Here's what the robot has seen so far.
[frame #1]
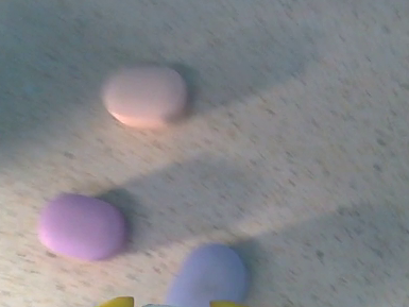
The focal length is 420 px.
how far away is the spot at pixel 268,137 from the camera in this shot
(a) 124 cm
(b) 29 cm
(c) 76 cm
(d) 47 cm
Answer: b
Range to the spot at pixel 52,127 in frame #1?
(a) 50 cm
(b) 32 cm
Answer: b
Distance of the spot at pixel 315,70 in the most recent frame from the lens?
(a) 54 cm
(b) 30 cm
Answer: b
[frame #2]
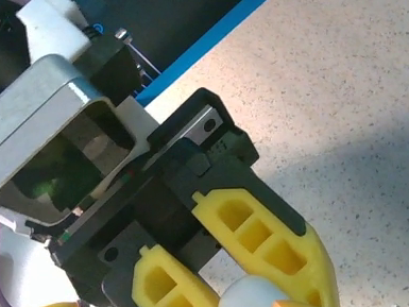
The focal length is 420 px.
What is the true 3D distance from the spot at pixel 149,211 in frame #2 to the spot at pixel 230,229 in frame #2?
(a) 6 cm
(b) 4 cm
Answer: b
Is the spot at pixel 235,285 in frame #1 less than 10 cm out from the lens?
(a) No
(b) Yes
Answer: a
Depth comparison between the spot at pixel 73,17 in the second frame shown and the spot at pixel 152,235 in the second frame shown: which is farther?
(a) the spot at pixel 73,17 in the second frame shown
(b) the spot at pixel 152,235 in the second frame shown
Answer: b
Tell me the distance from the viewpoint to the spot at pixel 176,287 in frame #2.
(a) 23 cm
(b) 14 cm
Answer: b
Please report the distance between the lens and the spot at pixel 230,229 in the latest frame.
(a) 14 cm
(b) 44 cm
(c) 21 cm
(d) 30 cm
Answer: a
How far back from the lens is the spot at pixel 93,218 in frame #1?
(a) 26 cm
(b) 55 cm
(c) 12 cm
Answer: a
